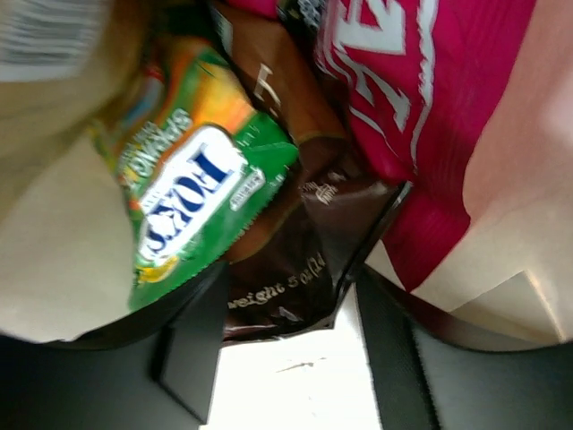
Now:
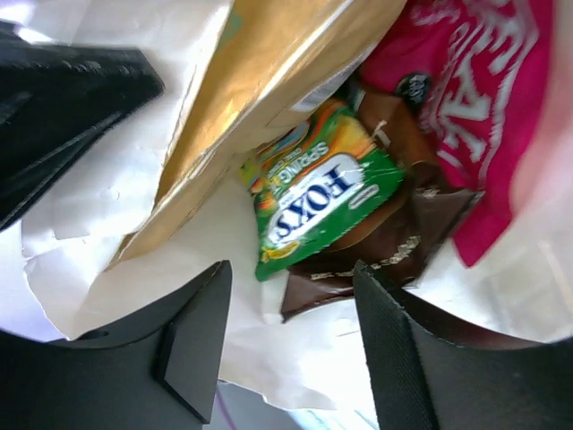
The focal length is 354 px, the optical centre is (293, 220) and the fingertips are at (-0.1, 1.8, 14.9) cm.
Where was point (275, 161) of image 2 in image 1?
[123, 144]
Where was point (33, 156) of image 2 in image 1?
out of view
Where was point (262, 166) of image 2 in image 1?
[115, 150]
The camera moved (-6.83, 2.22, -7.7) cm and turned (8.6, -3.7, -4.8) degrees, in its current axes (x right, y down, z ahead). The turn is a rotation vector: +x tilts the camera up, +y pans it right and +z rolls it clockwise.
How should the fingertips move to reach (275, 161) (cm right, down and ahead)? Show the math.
Match in image 1: (123, 144)
Lens distortion: small
With the camera's turn undone = (123, 144) rotated by (-8.6, 3.7, 4.8) degrees = (158, 187)
Parallax in x = 158 − 275 = -117 px
Pixels from centre = 158 − 293 = -135 px
Depth = (focal length × move right − pixels from centre × move ahead) / parallax = (354 × (-6.83) − (-135) × (-7.7)) / (-117) = (-2417.82 − 1039.5) / (-117) = -3457.32 / (-117) = 29.5 cm
Right of the camera = (x − centre x) × depth / focal length = (275 − 293) × 29.5 / 354 = -1.5 cm
Down from the camera = (y − centre y) × depth / focal length = (161 − 220) × 29.5 / 354 = -4.9 cm
From the fingertips = (right, down, depth) − fingertips = (-1.5, -4.9, 29.5) − (-0.1, 1.8, 14.9) = (-1.4, -6.7, 14.6) cm
Would the fingertips close on that exact spot? no
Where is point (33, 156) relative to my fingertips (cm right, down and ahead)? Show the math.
Match in image 1: out of view, so can't triangulate
Estimated depth ≈ 13.4 cm
Right of the camera ≈ -10.0 cm
Down from the camera ≈ -2.5 cm
From the fingertips = (right, down, depth) − fingertips = (-10.0, -2.5, 13.4) − (-0.1, 1.8, 14.9) = (-9.9, -4.3, -1.5) cm
Would the fingertips close on that exact spot? no
